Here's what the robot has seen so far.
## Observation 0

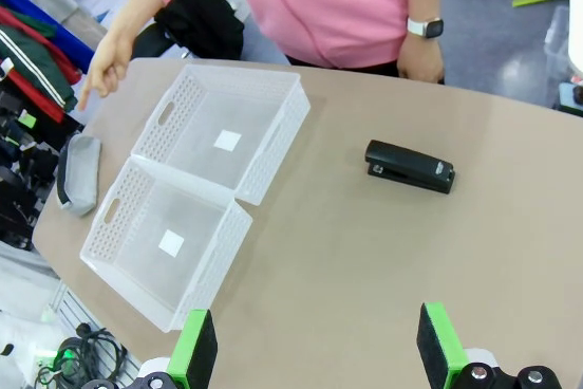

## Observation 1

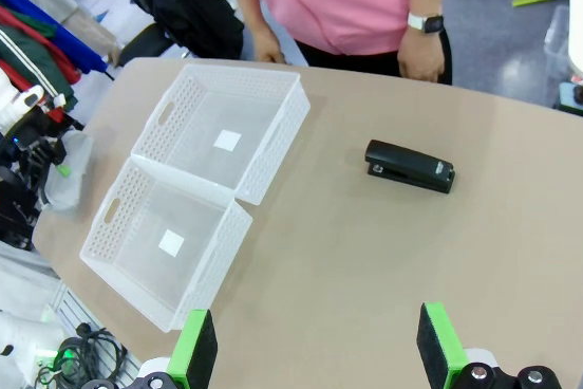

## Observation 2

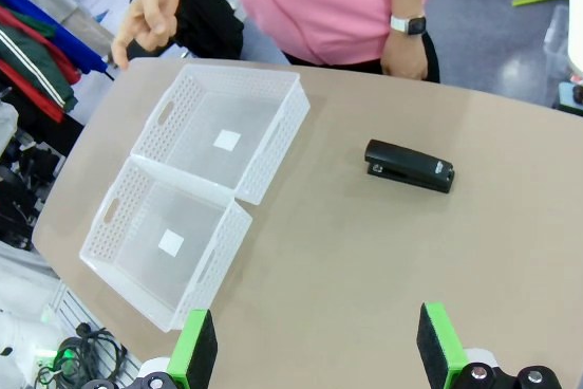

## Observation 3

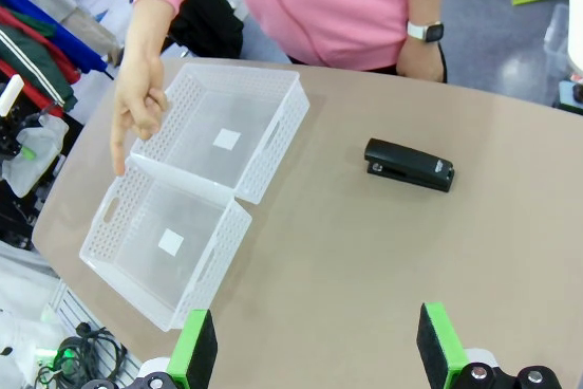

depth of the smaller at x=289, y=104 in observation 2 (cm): 56
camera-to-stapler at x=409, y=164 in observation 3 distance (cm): 47
